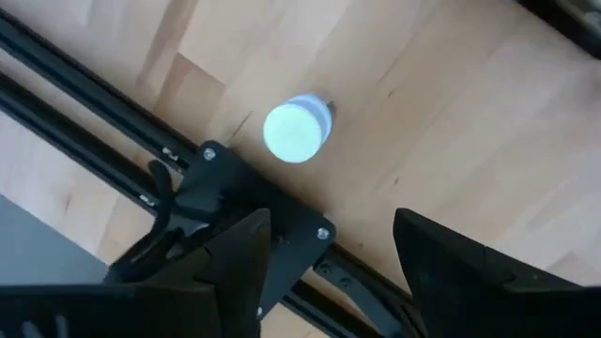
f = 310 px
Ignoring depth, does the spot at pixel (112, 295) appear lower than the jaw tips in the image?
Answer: yes
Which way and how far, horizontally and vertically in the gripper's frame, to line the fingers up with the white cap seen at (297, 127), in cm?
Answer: left 1.4 cm / up 2.1 cm
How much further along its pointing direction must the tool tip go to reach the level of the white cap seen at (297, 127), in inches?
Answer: 2.7 in
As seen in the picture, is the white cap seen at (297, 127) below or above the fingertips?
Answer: above
